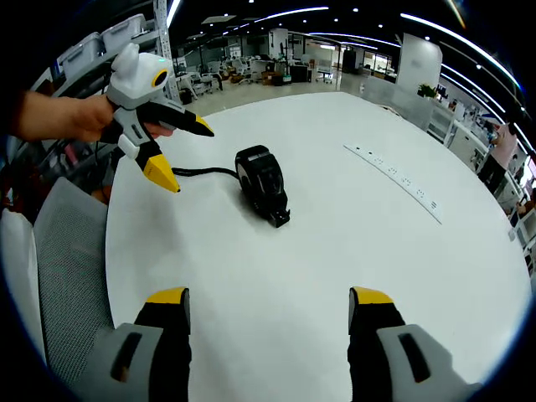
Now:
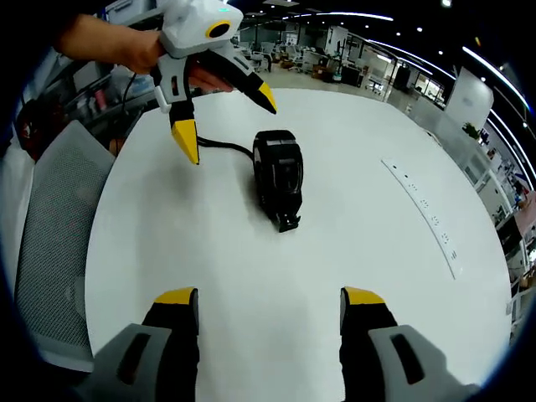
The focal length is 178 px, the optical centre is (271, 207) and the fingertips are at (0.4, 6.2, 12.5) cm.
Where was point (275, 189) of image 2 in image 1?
[264, 194]
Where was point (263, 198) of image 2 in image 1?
[256, 204]
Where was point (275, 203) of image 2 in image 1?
[266, 206]
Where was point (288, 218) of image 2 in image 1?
[280, 214]
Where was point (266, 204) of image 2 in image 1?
[260, 209]
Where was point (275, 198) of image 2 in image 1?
[266, 201]
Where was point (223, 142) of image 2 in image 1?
[205, 168]
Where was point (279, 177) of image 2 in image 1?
[265, 184]
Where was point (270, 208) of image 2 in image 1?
[264, 211]
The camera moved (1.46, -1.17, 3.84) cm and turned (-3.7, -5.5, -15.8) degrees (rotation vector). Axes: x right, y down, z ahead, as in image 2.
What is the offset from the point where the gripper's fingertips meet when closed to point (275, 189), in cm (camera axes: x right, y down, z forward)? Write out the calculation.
Same point in image 1: (264, 194)
Lens distortion: small
With the camera's turn undone = (264, 194) rotated by (3.7, 5.5, 15.8) degrees = (286, 183)
Disparity in x = 286 - 275 = 11 px
Pixels from centre = 286 - 271 = 15 px
Depth = (focal length × move right - pixels from centre × move ahead) / disparity = (178 × 1.46 - 15 × 3.84) / 11 = (259.88 - 57.6) / 11 = 202.28 / 11 = 18.4 cm
Right of the camera = (x - centre x) × depth / focal length = (275 - 271) × 18.4 / 178 = 0.4 cm
Down from the camera = (y - centre y) × depth / focal length = (189 - 207) × 18.4 / 178 = -1.9 cm
Offset = (right, down, depth) - fingertips = (0.4, -1.9, 18.4) - (0.4, 6.2, 12.5) = (0.0, -8.1, 5.9) cm
Between the fingers? no
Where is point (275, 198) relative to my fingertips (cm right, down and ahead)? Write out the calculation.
Same point in image 1: (266, 201)
Lens distortion: small
With the camera's turn undone = (266, 201) rotated by (3.7, 5.5, 15.8) degrees = (286, 191)
Disparity in x = 286 - 275 = 11 px
Pixels from centre = 286 - 271 = 15 px
Depth = (focal length × move right - pixels from centre × move ahead) / disparity = (178 × 1.46 - 15 × 3.84) / 11 = (259.88 - 57.6) / 11 = 202.28 / 11 = 18.4 cm
Right of the camera = (x - centre x) × depth / focal length = (275 - 271) × 18.4 / 178 = 0.4 cm
Down from the camera = (y - centre y) × depth / focal length = (198 - 207) × 18.4 / 178 = -0.9 cm
Offset = (right, down, depth) - fingertips = (0.4, -0.9, 18.4) - (0.4, 6.2, 12.5) = (0.0, -7.1, 5.9) cm
Between the fingers? no
